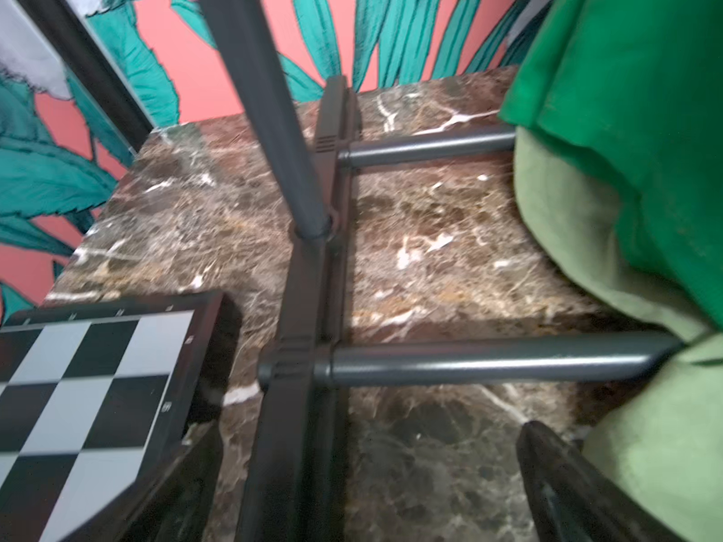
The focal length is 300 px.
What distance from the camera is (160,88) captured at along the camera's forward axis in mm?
369

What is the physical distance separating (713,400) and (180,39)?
485 millimetres

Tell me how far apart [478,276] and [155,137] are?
1.306 ft

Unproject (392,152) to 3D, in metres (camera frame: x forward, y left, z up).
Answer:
(0.229, -0.024, 0.085)

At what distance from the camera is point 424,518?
13.2cm

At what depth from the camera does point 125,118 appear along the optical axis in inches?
15.08

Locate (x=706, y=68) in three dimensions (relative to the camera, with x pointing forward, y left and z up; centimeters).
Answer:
(11.5, -13.5, 7.4)

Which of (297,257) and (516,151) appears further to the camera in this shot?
(516,151)

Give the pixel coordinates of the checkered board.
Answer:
(57,390)

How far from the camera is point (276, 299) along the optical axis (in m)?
0.206

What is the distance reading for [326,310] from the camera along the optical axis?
6.47 inches

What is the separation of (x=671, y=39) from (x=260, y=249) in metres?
0.248

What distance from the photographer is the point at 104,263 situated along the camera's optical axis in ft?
0.841

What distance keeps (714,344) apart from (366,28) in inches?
15.11

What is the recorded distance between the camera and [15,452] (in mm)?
147

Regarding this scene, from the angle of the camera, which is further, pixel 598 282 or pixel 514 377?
pixel 598 282

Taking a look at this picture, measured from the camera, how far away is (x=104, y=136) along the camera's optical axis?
0.366 meters

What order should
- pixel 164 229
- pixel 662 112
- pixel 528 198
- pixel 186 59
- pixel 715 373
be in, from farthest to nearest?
pixel 186 59 → pixel 164 229 → pixel 528 198 → pixel 662 112 → pixel 715 373
